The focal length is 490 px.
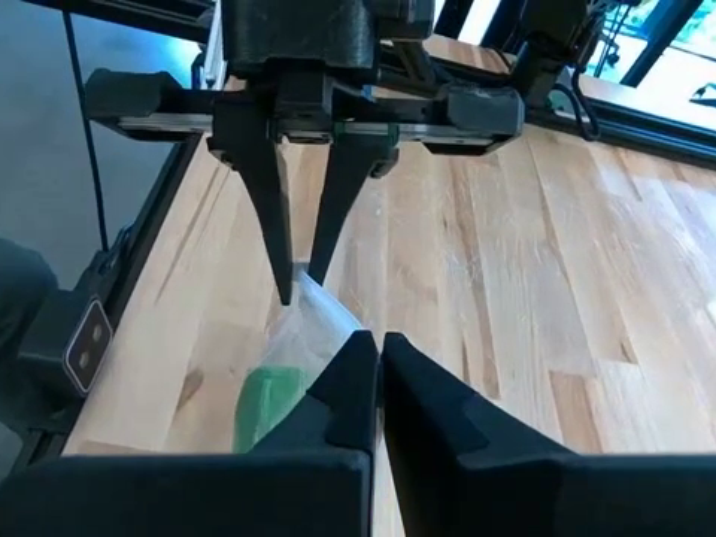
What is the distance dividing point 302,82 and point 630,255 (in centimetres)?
43.1

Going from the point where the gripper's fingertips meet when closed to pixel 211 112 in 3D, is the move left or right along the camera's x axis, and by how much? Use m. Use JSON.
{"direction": "left", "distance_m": 0.066}

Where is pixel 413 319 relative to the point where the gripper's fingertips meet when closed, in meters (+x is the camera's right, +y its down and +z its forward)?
(0.038, 0.021, 0.267)

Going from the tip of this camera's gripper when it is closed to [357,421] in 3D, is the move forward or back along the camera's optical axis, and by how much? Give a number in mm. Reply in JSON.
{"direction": "back", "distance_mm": 43}

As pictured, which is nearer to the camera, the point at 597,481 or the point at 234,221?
the point at 597,481

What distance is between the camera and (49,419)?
0.859ft

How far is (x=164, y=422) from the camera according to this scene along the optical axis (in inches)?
11.06

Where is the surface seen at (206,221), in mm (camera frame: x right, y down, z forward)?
(-123, -38, 387)

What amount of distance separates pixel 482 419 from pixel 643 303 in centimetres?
45.8

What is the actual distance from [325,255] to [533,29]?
0.475 m

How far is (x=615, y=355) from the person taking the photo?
40.6 centimetres

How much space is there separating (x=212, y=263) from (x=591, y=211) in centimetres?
40.0

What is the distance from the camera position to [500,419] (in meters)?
0.068

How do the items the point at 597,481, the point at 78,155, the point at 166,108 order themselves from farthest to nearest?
the point at 78,155 > the point at 166,108 > the point at 597,481

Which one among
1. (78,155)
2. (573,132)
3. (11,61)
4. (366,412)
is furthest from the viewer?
(11,61)

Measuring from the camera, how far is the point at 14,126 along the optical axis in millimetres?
1401

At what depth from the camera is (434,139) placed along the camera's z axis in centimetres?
22.7

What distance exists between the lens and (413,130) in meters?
0.215

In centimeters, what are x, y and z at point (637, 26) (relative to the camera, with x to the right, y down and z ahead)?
(141.6, -123.1, 250.4)

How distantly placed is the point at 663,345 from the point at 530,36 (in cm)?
36.3

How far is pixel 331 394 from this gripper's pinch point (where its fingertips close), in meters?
0.036

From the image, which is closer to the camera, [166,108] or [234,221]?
[166,108]

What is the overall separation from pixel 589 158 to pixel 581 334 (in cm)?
28.1

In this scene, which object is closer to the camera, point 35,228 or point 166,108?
point 166,108

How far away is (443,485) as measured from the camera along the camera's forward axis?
6.3cm

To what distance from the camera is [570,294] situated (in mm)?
439

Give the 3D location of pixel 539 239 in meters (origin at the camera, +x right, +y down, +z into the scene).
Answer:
(0.175, -0.028, 0.478)
